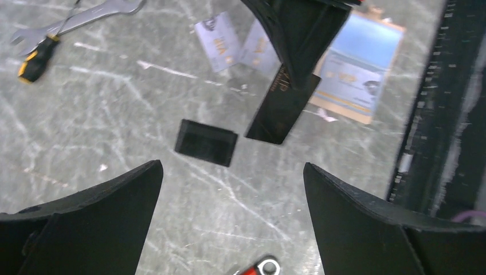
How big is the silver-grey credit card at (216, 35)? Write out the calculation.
Real span ~ 8.4 cm
Opposite edges: (209, 18), (230, 65)
Apparent span = sqrt((230 - 209)**2 + (65 - 18)**2) = 51 px
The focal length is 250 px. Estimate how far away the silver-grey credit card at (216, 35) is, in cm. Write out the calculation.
Distance from the camera = focal length * real span / apparent span = 250 * 8.4 / 51 = 41.2 cm
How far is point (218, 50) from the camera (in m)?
0.392
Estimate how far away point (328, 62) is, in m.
0.378
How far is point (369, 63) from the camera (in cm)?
37.8
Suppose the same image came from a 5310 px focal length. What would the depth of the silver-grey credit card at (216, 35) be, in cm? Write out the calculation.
Distance from the camera = focal length * real span / apparent span = 5310 * 8.4 / 51 = 874.6 cm
